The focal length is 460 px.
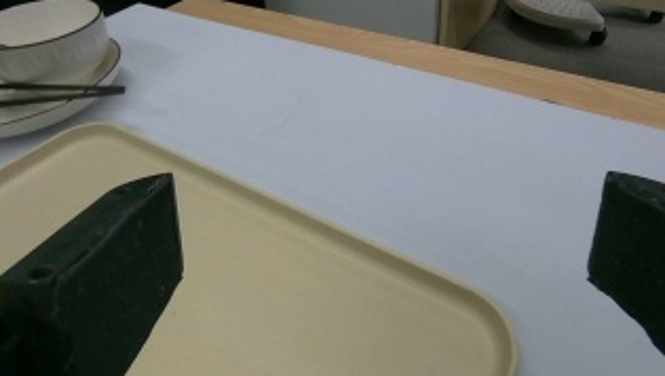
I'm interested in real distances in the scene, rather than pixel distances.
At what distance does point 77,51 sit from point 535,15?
1.704 m

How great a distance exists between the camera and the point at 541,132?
0.354 meters

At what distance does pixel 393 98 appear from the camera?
40.5cm

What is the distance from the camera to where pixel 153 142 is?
1.185 feet

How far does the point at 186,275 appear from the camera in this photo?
0.915ft

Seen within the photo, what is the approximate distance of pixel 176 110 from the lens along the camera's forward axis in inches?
16.37

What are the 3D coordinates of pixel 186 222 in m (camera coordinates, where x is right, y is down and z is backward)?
(-0.097, 0.023, -0.310)

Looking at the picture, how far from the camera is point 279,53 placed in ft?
1.591

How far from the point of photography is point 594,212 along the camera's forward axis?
0.955ft

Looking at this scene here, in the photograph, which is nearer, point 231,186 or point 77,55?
point 231,186

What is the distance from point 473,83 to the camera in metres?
0.442

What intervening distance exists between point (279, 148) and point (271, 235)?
9.2 centimetres

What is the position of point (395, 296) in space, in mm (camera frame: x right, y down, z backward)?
(35, 60, -256)

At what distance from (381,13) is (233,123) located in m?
1.295

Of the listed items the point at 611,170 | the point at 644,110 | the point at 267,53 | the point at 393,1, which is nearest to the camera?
the point at 611,170

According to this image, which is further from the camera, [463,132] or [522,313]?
[463,132]

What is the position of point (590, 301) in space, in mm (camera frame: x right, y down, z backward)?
(139, 61, -247)

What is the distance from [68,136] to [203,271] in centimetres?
19.7

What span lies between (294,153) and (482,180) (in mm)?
142

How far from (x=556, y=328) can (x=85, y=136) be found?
0.373m

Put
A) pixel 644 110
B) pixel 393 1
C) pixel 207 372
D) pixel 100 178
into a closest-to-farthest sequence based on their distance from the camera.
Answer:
pixel 207 372 < pixel 100 178 < pixel 644 110 < pixel 393 1

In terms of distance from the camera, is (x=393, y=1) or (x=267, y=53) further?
(x=393, y=1)

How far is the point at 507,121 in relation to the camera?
36.8 centimetres
